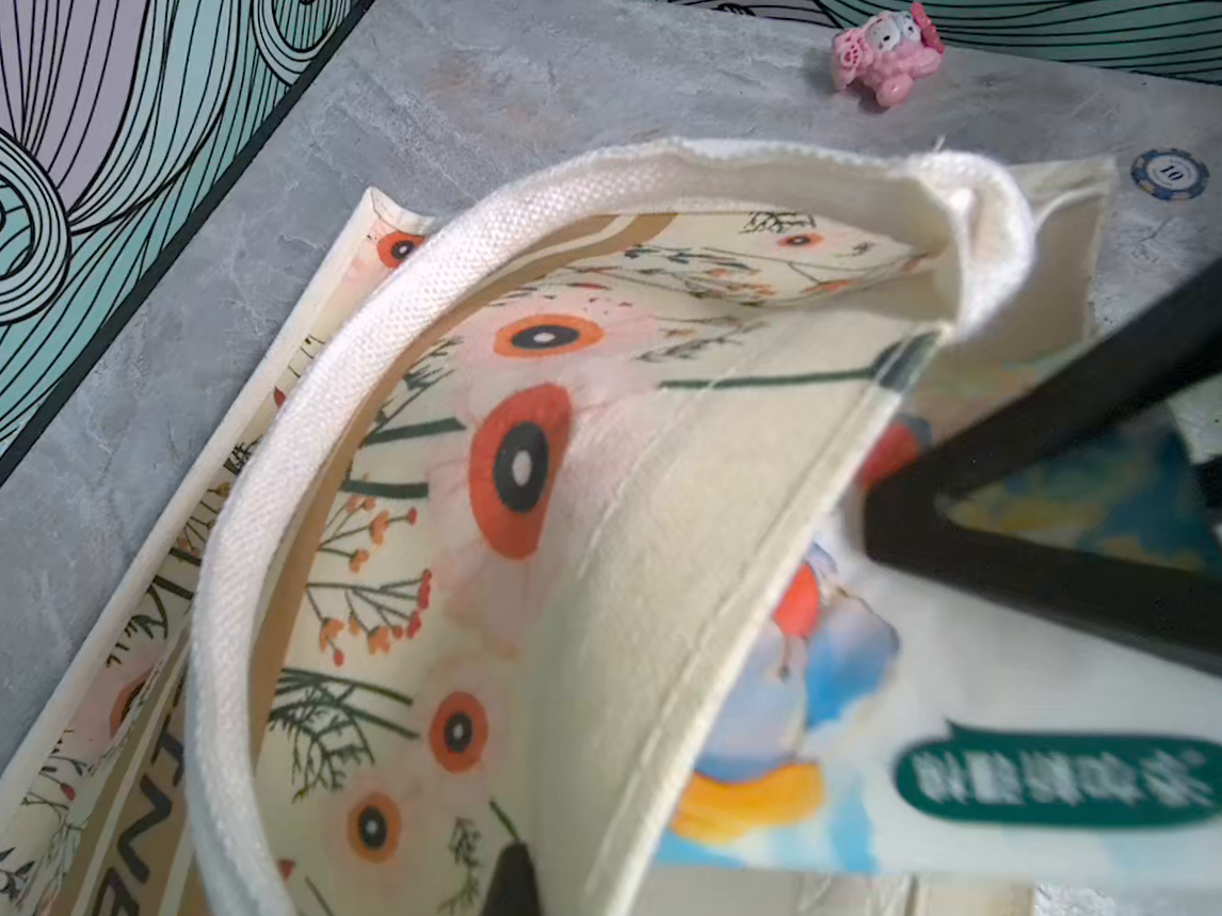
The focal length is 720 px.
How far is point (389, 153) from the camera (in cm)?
58.0
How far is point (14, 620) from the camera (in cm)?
44.4
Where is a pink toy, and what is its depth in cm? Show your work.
Pixel: (888, 50)
Opposite edges: (868, 22), (904, 97)
Size in pixels = √((904 − 868)² + (97 − 22)²) = 83 px
Real size ≈ 6.0 cm
Distance from the camera = focal length × real size / size in pixels = 720 × 6.0 / 83 = 52.0 cm
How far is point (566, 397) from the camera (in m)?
0.164
